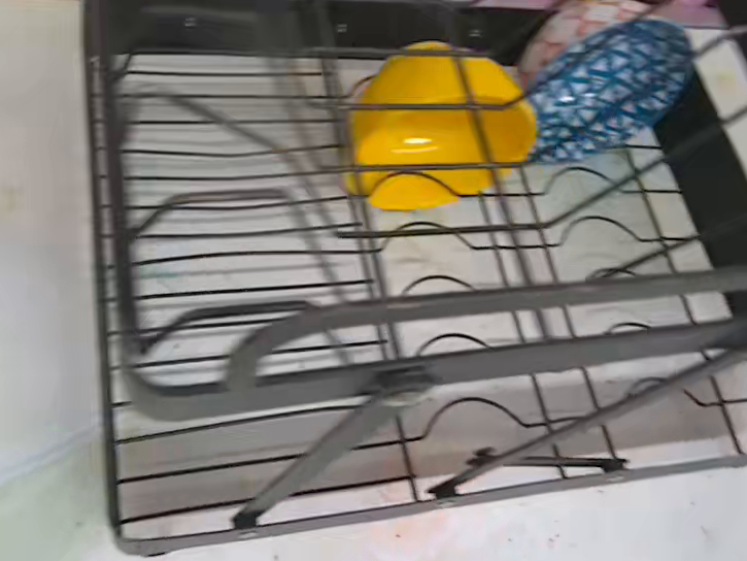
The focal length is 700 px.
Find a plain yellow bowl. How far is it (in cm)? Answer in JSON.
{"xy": [441, 80], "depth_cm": 36.3}
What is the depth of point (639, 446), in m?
0.432
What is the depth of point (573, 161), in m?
0.484
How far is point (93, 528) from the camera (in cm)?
34.3
